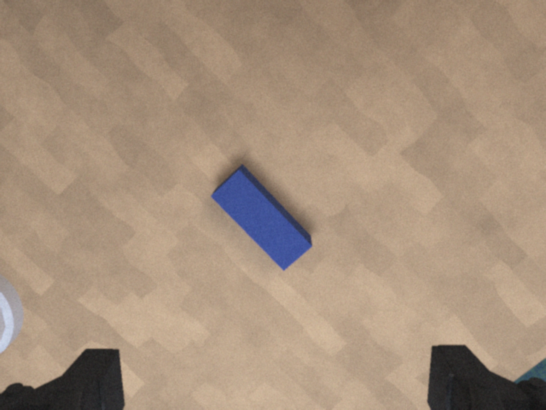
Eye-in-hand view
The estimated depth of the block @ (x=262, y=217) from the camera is 39.7 centimeters.
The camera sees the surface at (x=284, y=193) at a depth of 42.0 centimeters.
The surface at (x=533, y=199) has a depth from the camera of 41.4 centimeters.
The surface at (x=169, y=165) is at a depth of 41.8 centimeters.
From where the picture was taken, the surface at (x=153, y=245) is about 43.6 centimeters away.
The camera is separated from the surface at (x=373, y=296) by 44.1 centimeters.
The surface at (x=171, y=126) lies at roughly 41.0 centimeters from the camera.
